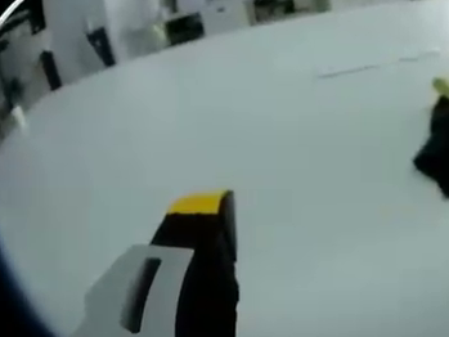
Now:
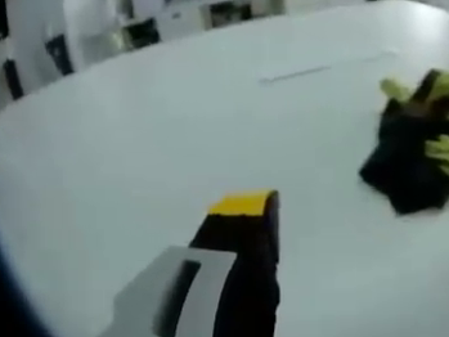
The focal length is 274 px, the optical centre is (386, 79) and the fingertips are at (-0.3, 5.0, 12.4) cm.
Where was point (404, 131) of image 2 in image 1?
out of view
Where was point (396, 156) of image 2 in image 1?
[446, 148]
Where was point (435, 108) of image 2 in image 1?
out of view
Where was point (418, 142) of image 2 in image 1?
out of view
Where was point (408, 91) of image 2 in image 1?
out of view
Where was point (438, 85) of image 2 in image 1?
out of view
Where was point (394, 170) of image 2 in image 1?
[444, 160]
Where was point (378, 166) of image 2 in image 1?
[430, 156]
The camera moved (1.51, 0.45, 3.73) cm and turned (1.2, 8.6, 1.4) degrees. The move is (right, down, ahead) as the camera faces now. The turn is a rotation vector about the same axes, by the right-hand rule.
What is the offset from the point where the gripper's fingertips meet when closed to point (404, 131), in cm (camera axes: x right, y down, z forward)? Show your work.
Match in image 1: out of view, so can't triangulate
Estimated depth ≈ 29.3 cm
Right of the camera ≈ 2.0 cm
Down from the camera ≈ 5.7 cm
From the fingertips = (right, down, depth) − fingertips = (2.0, 5.7, 29.3) − (-0.3, 5.0, 12.4) = (2.3, 0.7, 16.9) cm
Would closing now pinch that exact spot? no
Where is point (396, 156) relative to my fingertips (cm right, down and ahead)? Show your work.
Match in image 1: (446, 148)
Lens distortion: too large to triangulate
Estimated depth ≈ 27.9 cm
Right of the camera ≈ 1.1 cm
Down from the camera ≈ 8.1 cm
From the fingertips = (right, down, depth) − fingertips = (1.1, 8.1, 27.9) − (-0.3, 5.0, 12.4) = (1.4, 3.1, 15.5) cm
Would closing now pinch that exact spot? no
